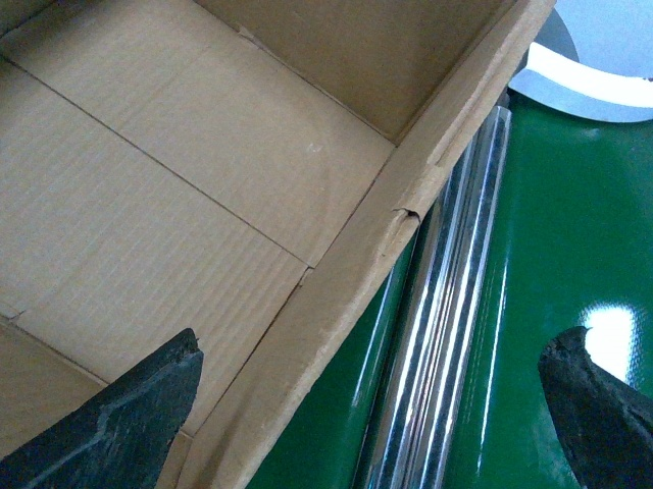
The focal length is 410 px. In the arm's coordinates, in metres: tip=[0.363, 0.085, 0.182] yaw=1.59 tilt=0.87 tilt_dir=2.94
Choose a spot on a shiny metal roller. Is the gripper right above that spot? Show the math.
Shiny metal roller: at (449, 307)
Where the gripper would land: (339, 353)
Gap right in the picture ~ 0.158 m
Gap up in the picture ~ 0.060 m
Picture right, in the arm's axes = (cos(yaw), sin(yaw)) = (cos(1.59), sin(1.59)) = (-0.019, 1.000)
Picture up, in the arm's axes = (-sin(yaw), cos(yaw)) = (-1.000, -0.019)
Move = gap right * picture right + gap up * picture up = 0.158 * (-0.019, 1.000) + 0.060 * (-1.000, -0.019) = (-0.063, 0.157) m
Target = tip + move = (0.363, 0.085) + (-0.063, 0.157) = (0.300, 0.242) m
Distance to move = sqrt((-0.063)**2 + 0.157**2) = 0.169 m
Lined up (within 0.02 m)? 0.169 >= 0.02, so no
